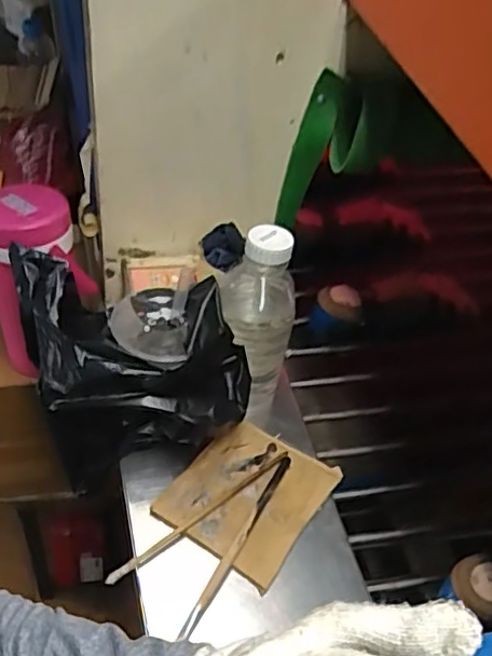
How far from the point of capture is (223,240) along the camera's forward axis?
0.81m

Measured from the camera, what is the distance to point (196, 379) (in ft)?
2.41

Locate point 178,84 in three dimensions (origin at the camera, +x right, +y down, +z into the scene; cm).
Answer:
(-8.7, -26.9, 83.4)

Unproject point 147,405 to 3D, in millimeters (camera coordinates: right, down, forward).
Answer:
(-109, 85, 689)

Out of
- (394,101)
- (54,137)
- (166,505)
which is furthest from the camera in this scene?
(54,137)

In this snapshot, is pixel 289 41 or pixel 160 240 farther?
pixel 160 240

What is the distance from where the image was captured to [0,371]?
95.6 centimetres

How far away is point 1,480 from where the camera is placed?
1.07 metres

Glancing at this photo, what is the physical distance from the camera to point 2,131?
137.9 cm

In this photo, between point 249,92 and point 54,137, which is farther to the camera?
point 54,137

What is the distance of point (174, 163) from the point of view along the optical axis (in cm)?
84.9

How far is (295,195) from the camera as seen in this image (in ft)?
3.10

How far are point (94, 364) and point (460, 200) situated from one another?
0.95 metres

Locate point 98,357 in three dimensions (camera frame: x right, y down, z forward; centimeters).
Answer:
(-15.8, 3.3, 67.5)

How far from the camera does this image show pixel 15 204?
0.83 meters

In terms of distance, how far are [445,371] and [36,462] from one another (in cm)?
67.4

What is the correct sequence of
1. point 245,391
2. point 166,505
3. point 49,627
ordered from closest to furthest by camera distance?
point 49,627
point 166,505
point 245,391

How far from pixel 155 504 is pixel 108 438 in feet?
0.34

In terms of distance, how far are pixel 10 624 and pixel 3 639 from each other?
0.034ft

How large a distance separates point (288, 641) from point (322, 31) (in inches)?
28.03

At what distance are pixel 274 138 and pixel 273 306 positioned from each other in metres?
0.20

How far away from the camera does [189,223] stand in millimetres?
889
